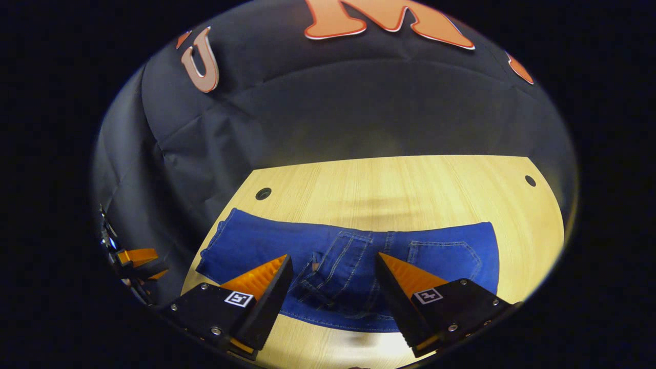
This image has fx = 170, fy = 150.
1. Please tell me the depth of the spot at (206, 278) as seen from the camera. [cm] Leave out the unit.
24.4
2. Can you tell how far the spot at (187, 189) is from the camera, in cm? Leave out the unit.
49.7
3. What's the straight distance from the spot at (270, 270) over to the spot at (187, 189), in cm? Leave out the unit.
66.5
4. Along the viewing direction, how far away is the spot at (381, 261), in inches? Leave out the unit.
5.1
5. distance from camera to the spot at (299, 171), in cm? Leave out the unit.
52.3
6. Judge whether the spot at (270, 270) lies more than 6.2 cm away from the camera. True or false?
true
